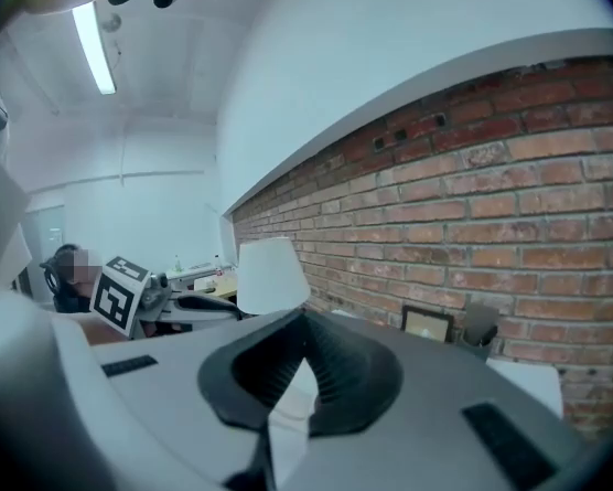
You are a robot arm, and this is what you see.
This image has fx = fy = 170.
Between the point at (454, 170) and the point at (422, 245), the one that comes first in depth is the point at (454, 170).
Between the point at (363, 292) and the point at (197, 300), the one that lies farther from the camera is the point at (363, 292).
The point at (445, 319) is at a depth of 30 centimetres.
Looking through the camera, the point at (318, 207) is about 60 centimetres away.
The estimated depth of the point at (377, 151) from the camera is 38 centimetres.
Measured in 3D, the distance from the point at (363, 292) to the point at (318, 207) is 33 centimetres.
